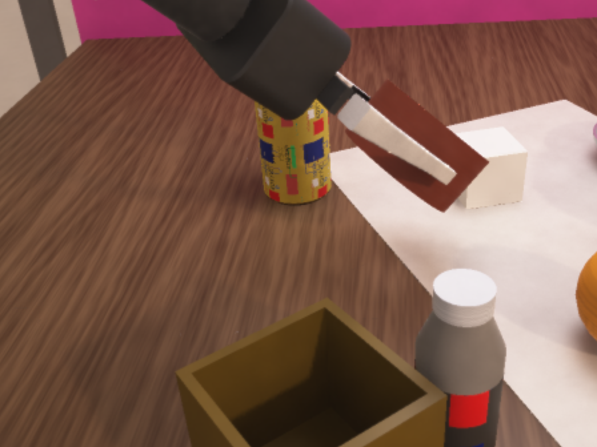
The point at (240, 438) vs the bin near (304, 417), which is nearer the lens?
The point at (240, 438)
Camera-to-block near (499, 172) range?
About 63 cm
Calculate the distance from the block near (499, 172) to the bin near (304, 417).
About 30 cm
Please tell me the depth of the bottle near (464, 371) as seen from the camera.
About 35 cm
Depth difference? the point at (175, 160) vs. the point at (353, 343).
About 38 cm
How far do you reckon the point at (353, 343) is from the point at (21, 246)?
About 38 cm
